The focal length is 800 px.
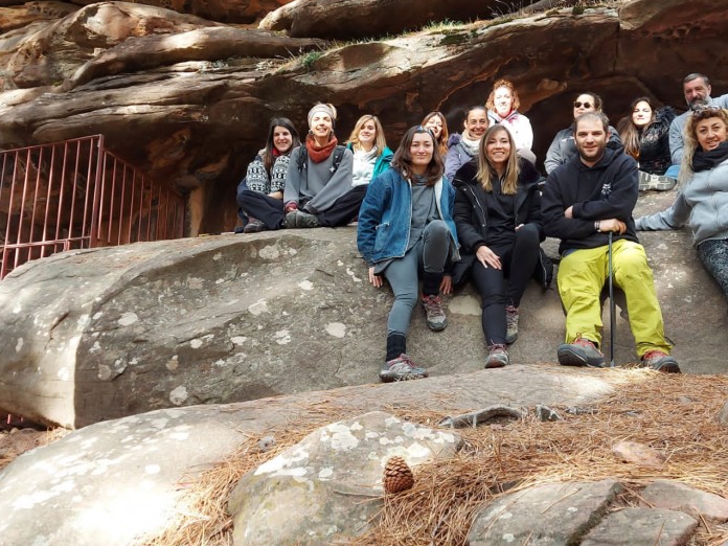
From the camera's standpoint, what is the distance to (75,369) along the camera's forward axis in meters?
5.49

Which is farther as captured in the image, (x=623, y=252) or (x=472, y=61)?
(x=472, y=61)

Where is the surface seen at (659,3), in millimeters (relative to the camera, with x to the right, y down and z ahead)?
(2993, -2727, 7819)

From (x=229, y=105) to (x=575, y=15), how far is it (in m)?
3.92

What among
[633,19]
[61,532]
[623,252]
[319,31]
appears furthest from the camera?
[319,31]

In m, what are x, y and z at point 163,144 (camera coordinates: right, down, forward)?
(-2.37, -1.52, 9.45)

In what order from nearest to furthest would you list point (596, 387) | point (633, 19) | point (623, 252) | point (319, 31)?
point (596, 387), point (623, 252), point (633, 19), point (319, 31)

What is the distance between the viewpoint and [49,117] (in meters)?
9.23

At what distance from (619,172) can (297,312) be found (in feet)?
8.19

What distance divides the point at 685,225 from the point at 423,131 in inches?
85.0

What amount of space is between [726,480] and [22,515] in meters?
2.49

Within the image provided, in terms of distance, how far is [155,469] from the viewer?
10.9 feet

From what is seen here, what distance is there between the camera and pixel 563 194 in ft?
18.7

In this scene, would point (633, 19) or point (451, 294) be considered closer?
point (451, 294)

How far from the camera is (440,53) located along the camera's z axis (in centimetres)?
822

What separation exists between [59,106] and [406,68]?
161 inches

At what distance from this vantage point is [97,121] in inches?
357

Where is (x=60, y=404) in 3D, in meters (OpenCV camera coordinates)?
(-2.05, 0.88, 5.54)

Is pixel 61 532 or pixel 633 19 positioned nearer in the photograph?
pixel 61 532

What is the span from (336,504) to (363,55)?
22.1 ft

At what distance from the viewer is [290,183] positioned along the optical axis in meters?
7.19

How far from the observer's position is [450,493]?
8.31 feet

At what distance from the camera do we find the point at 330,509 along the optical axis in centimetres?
262
